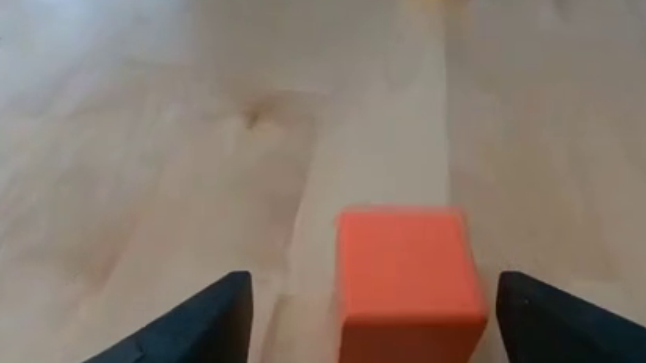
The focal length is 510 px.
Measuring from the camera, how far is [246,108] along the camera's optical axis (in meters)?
0.197

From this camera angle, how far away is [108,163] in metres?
0.171

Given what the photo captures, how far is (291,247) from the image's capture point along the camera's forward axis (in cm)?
14.7

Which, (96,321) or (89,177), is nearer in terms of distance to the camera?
(96,321)

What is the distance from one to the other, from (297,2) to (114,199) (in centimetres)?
15.5

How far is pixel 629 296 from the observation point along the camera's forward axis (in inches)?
5.44

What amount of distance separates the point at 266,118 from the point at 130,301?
88 mm

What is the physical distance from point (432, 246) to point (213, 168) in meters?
0.093

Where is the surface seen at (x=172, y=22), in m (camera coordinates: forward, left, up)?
(0.246, 0.072, 0.075)

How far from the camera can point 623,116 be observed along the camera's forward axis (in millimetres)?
203

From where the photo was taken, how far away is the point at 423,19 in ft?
0.846

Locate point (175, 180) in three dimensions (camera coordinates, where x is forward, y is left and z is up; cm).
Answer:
(16.6, 4.8, 0.0)

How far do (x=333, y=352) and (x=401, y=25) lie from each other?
0.179 meters

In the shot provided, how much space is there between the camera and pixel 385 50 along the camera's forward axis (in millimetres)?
234

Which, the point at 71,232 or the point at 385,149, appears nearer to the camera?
the point at 71,232

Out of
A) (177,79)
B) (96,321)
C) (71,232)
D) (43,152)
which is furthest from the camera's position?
(177,79)

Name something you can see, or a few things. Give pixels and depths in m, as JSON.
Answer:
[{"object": "red-orange cube", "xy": [407, 296], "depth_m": 0.093}]

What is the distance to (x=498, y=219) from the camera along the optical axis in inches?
6.24
